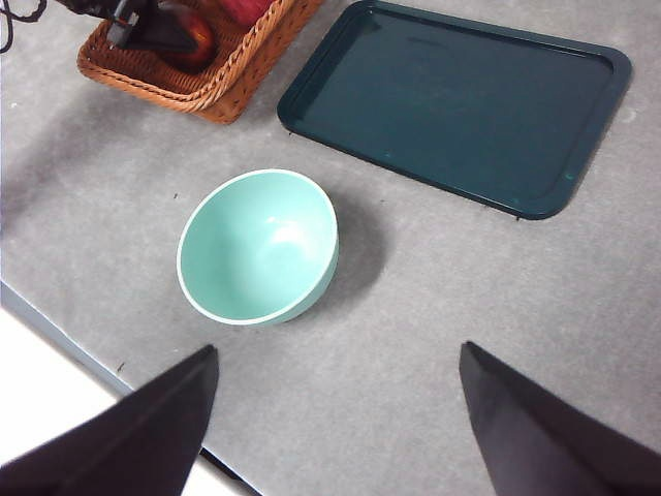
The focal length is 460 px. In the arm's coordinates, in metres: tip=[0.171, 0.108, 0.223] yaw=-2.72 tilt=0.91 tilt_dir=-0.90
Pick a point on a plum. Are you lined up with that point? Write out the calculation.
Plum: at (191, 35)
Where the gripper would land if lowered straight down: (434, 443)
Offset right in the picture ≈ -0.192 m
Offset up in the picture ≈ 0.361 m
Picture right, in the arm's axes = (cos(yaw), sin(yaw)) = (cos(-2.72), sin(-2.72)) = (-0.912, -0.409)
Picture up, in the arm's axes = (-sin(yaw), cos(yaw)) = (0.409, -0.912)
Move = offset right × picture right + offset up × picture up = -0.192 × (-0.912, -0.409) + 0.361 × (0.409, -0.912) = (0.323, -0.251) m
Goal = tip + move = (0.171, 0.108) + (0.323, -0.251) = (0.494, -0.143) m
Distance to move = √(0.323² + (-0.251)²) = 0.409 m
Lined up (within 0.02 m)? 0.409 ≥ 0.02, so no
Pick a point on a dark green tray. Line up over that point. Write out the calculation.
Dark green tray: at (454, 103)
Where the gripper would land if lowered straight down: (434, 443)
Offset right in the picture ≈ 0.043 m
Offset up in the picture ≈ 0.264 m
Picture right, in the arm's axes = (cos(yaw), sin(yaw)) = (cos(-2.72), sin(-2.72)) = (-0.912, -0.409)
Picture up, in the arm's axes = (-sin(yaw), cos(yaw)) = (0.409, -0.912)
Move = offset right × picture right + offset up × picture up = 0.043 × (-0.912, -0.409) + 0.264 × (0.409, -0.912) = (0.069, -0.258) m
Goal = tip + move = (0.171, 0.108) + (0.069, -0.258) = (0.240, -0.150) m
Distance to move = √(0.069² + (-0.258)²) = 0.267 m
Lined up before moving (within 0.02 m)? 0.267 ≥ 0.02, so no
